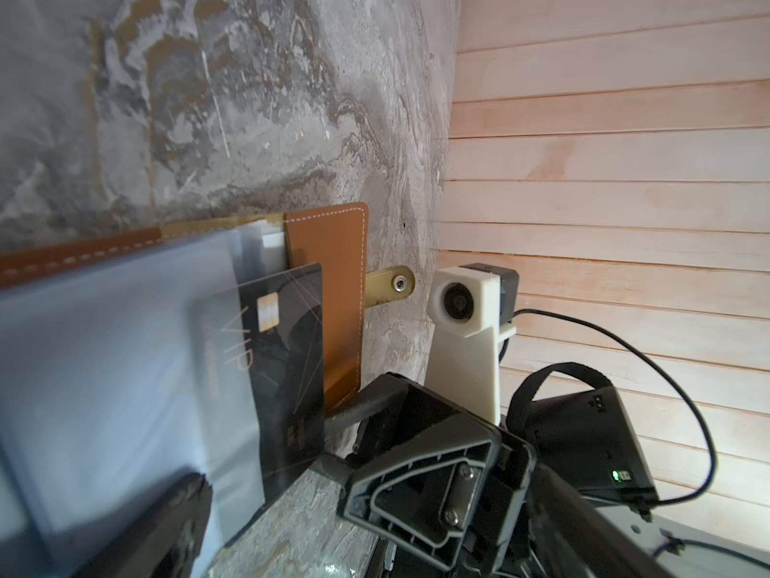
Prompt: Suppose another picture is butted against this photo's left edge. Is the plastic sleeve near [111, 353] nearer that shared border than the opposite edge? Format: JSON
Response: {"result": "yes"}

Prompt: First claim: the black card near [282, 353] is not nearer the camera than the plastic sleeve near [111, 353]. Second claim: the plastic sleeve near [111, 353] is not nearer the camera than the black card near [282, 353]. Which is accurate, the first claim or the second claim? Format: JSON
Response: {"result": "the first claim"}

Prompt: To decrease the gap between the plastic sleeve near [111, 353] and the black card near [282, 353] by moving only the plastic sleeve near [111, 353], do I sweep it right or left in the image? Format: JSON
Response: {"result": "right"}

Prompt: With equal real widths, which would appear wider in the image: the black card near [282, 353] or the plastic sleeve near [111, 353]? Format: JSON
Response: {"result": "the plastic sleeve"}

